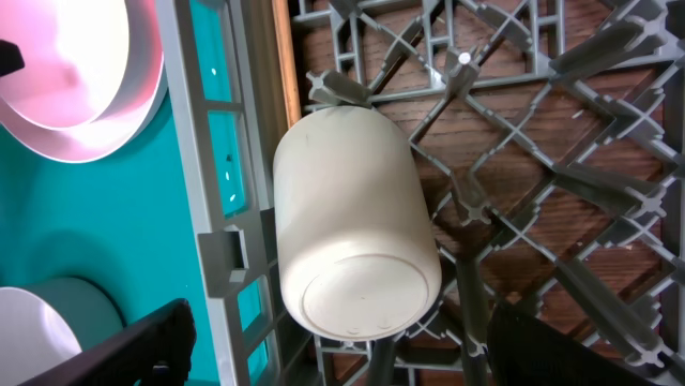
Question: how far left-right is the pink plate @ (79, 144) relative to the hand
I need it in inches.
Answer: left by 7.9

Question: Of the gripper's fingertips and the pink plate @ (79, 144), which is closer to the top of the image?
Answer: the pink plate @ (79, 144)

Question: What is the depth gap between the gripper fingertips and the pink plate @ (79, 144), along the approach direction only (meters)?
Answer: 0.181

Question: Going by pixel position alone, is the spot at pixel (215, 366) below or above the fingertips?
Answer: below

